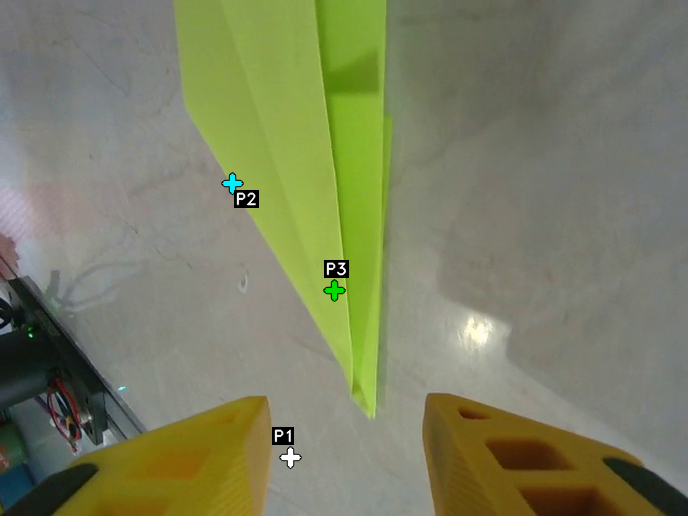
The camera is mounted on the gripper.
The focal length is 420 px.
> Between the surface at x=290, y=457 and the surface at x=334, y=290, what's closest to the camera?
surface at x=334, y=290
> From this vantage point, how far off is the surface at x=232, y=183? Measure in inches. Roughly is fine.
6
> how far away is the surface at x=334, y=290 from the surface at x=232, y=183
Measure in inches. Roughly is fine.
2
